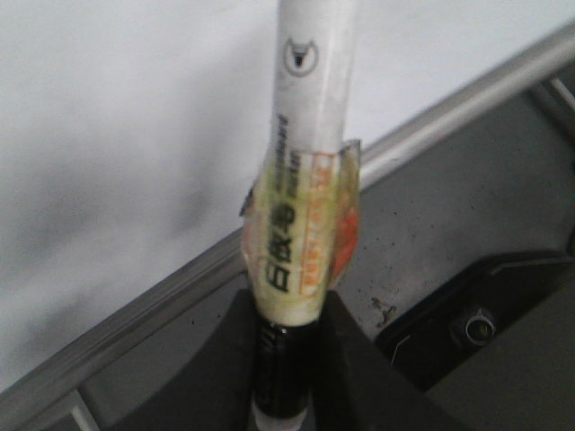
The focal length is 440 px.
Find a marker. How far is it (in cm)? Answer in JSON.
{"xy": [300, 224], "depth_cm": 9.0}
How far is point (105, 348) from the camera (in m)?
0.188
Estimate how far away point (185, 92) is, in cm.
14.4
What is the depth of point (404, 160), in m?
0.199
